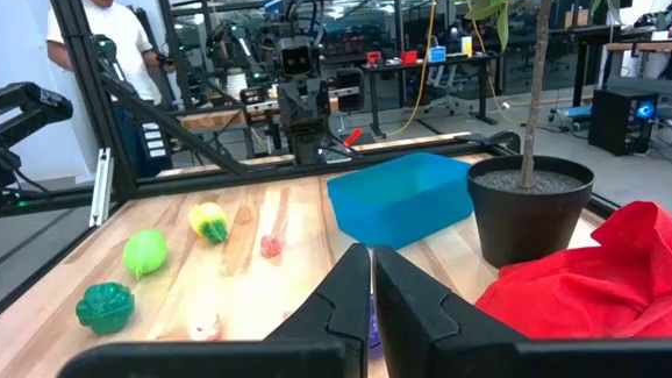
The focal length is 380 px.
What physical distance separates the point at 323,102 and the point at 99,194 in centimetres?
42.7

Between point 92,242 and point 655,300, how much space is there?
2.212 feet

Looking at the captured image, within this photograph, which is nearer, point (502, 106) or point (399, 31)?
point (399, 31)

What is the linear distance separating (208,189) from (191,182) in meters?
0.042

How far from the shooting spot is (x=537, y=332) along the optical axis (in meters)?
0.272

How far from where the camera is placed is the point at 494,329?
6.1cm

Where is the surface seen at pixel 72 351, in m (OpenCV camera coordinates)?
(-0.244, 0.151, 0.349)

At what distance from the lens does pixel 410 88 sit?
15.280ft

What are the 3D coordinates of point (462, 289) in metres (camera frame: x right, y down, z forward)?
(0.126, 0.099, 0.371)

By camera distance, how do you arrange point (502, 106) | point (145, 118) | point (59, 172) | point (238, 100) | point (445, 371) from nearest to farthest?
point (445, 371) < point (145, 118) < point (238, 100) < point (59, 172) < point (502, 106)

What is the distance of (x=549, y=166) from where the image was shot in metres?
0.405

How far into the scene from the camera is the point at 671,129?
3.177 m

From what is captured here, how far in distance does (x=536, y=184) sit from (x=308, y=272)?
26.1 cm

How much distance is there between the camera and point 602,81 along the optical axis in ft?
11.490

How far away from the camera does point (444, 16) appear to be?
13.712ft

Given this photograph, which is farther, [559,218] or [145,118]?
[145,118]

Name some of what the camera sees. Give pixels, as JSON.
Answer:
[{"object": "person", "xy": [120, 29]}]

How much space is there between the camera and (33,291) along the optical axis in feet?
1.508
